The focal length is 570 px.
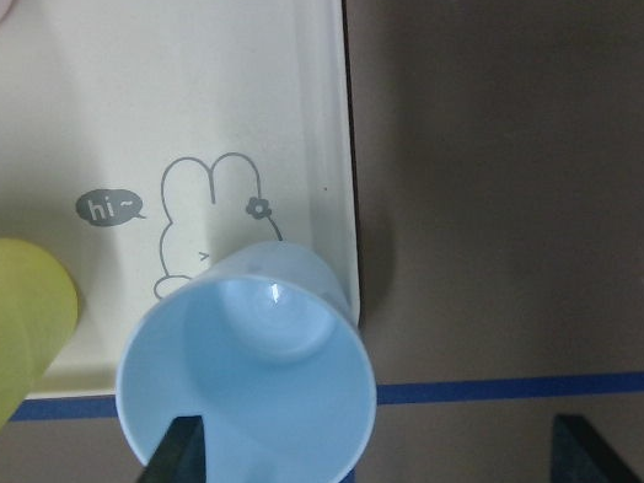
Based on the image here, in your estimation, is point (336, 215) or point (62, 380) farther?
point (62, 380)

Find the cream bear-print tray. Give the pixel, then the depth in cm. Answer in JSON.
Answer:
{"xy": [189, 73], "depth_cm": 22.5}

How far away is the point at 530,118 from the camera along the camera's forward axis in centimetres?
22.5

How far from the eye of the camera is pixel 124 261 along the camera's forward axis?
0.246 metres

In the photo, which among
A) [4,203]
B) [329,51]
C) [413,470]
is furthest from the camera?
[413,470]

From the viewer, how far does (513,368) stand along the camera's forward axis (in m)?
0.253

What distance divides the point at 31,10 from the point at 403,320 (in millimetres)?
195

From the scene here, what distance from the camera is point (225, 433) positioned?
20.0 centimetres

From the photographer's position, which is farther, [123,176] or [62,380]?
[62,380]

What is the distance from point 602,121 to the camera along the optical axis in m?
0.224

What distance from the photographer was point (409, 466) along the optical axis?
0.874 feet

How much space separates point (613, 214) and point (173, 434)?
193mm

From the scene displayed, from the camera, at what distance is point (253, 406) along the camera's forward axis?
8.47 inches

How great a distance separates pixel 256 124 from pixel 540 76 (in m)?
0.115

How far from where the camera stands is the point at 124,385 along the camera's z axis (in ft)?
0.562

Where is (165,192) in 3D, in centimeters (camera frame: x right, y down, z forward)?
(-6.5, -2.0, 23.7)

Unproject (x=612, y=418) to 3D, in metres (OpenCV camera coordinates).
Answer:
(0.132, 0.081, 0.257)

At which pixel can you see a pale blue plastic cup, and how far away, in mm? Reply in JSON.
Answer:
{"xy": [245, 380], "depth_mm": 228}

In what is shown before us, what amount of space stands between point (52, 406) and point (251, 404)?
10.8 centimetres
